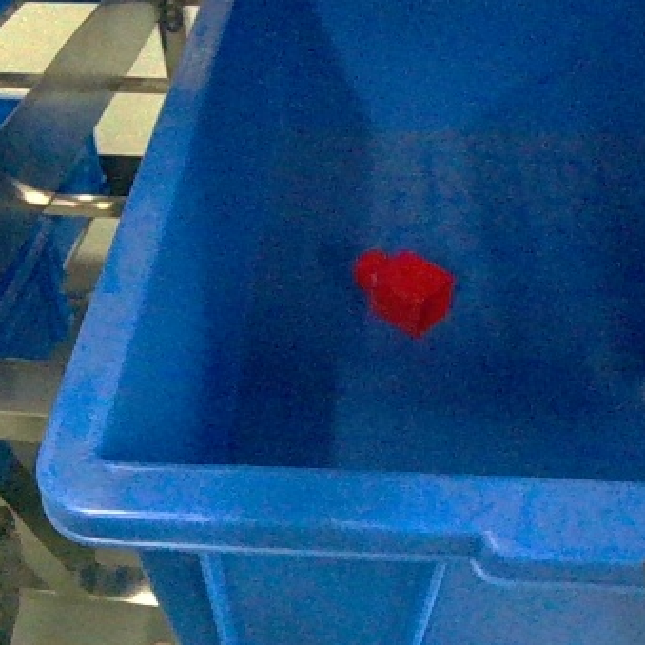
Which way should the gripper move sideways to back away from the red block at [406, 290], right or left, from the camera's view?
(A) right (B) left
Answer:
B
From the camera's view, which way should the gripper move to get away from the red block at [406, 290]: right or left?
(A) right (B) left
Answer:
B
